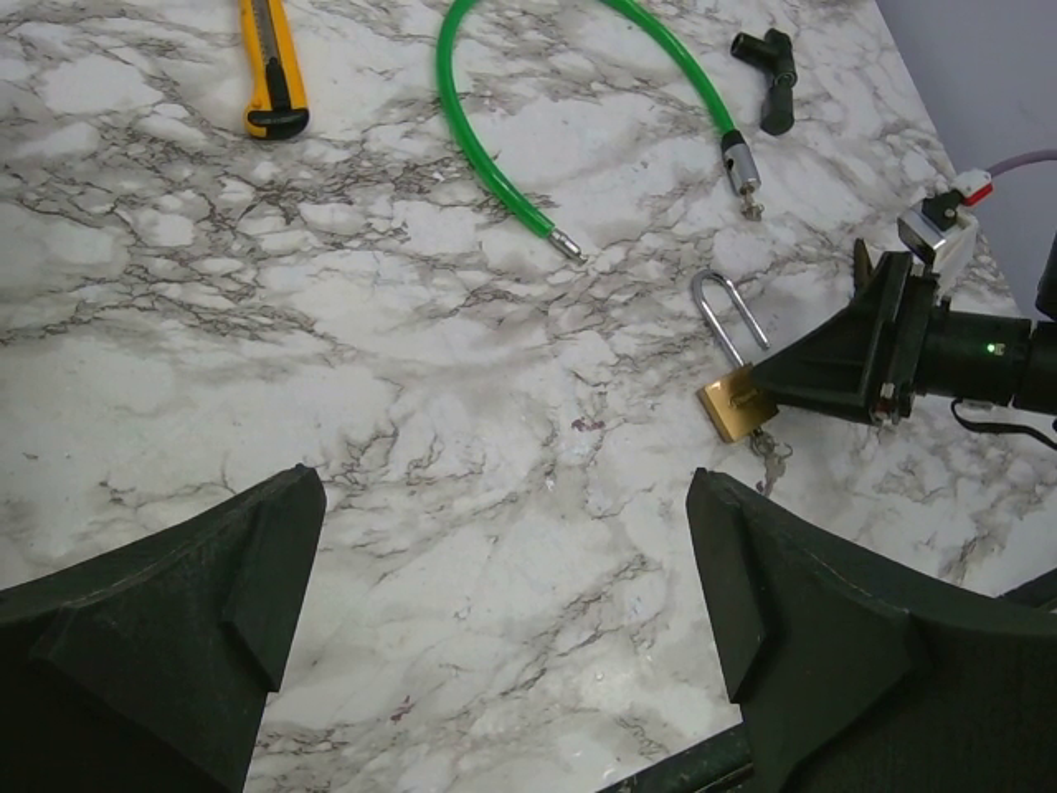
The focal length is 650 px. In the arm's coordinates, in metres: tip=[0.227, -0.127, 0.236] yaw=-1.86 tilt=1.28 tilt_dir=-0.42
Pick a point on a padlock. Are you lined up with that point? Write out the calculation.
Padlock: pixel (739, 408)
Spot straight below the gripper: (353, 584)
Error right in the picture ≈ 0.263 m
Error up in the picture ≈ 0.134 m
Picture right, in the arm's axes = (cos(yaw), sin(yaw)) = (cos(-1.86), sin(-1.86)) = (-0.285, -0.958)
Picture up, in the arm's axes = (-sin(yaw), cos(yaw)) = (0.958, -0.285)
Move = error right × picture right + error up × picture up = 0.263 × (-0.285, -0.958) + 0.134 × (0.958, -0.285) = (0.053, -0.290) m
Target = tip + move = (0.227, -0.127) + (0.053, -0.290) = (0.280, -0.417) m
Distance to move = √(0.053² + (-0.290)²) = 0.295 m
Lined up (within 0.02 m)? 0.295 ≥ 0.02, so no
